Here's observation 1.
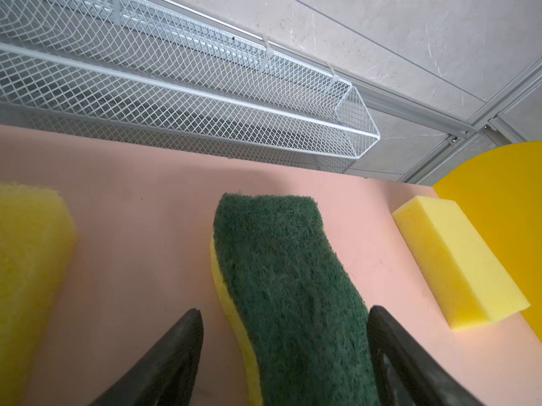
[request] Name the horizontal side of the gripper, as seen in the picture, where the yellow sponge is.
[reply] right
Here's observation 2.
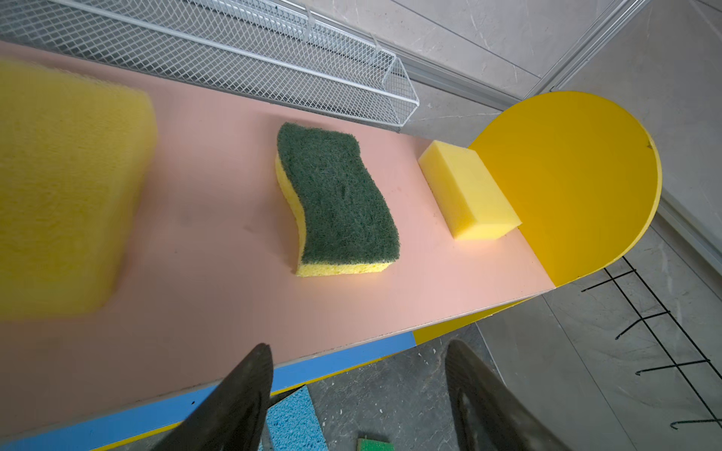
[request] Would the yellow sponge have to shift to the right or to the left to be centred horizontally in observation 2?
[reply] right
